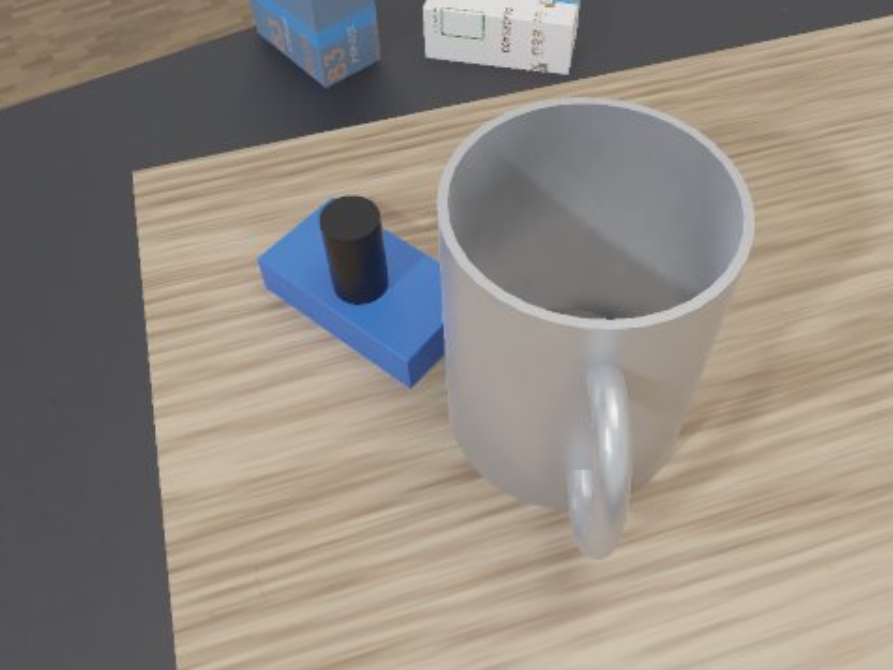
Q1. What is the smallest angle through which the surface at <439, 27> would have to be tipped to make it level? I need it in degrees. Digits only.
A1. 90

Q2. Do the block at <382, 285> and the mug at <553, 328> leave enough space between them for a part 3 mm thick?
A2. yes

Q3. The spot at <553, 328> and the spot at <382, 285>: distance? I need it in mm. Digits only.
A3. 130

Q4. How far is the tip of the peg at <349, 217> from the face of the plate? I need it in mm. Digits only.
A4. 39

